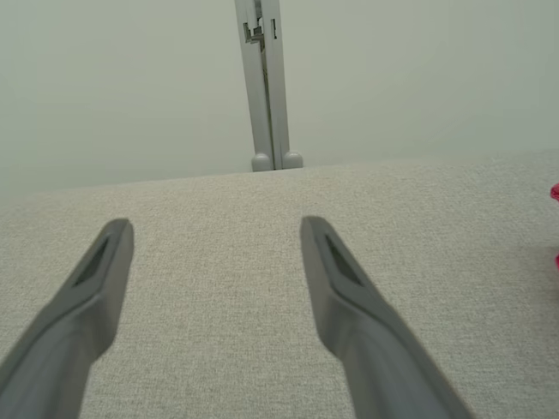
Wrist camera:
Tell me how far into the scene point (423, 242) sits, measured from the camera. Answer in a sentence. The depth is 15.3 in.
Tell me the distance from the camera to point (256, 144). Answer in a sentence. Point (256, 144) sits about 35.1 in away.
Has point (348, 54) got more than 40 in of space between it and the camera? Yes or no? No
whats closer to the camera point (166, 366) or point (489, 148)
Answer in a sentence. That's point (166, 366).
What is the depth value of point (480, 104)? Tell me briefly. 32.9 in or so.
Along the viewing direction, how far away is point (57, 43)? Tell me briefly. 30.3 in.
